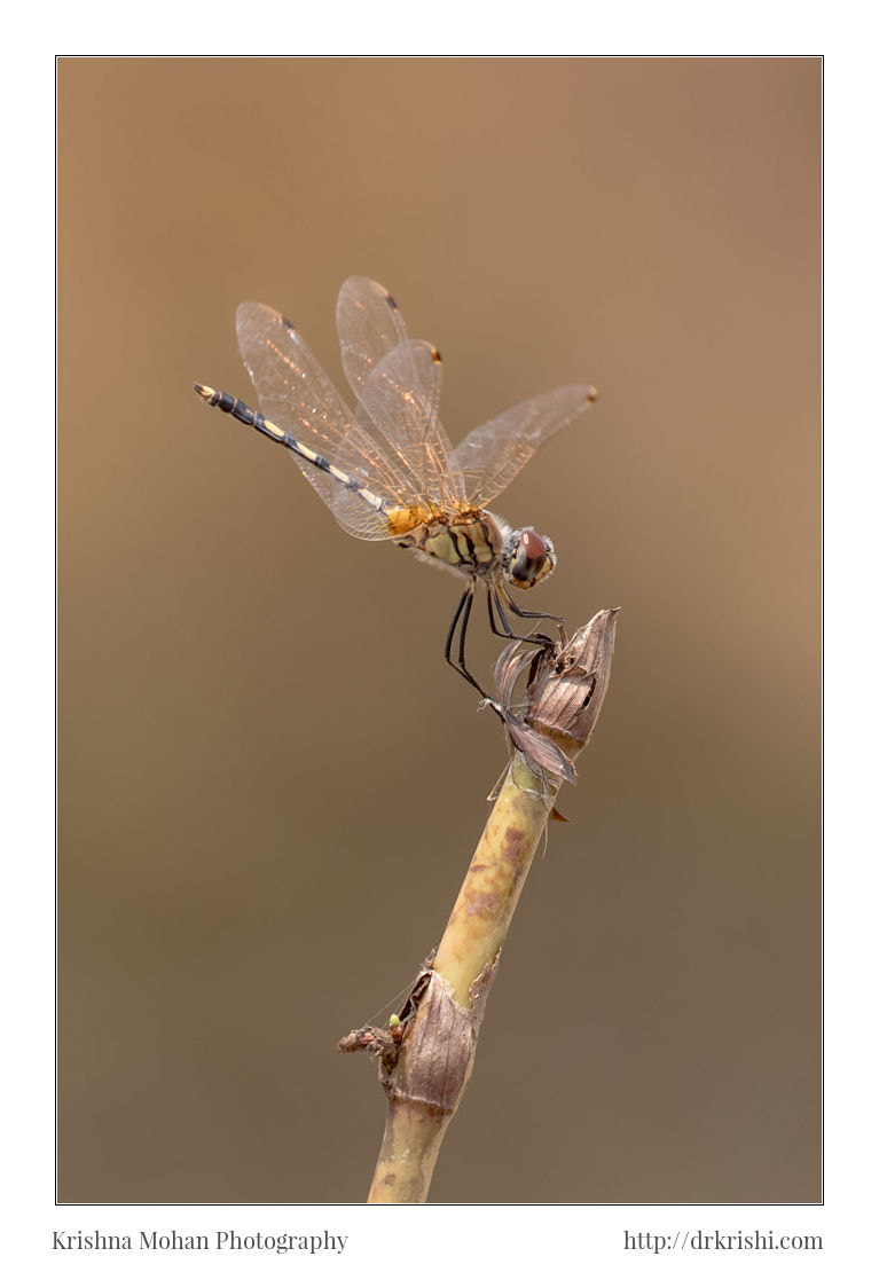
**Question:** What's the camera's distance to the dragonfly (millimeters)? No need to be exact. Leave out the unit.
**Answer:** 164

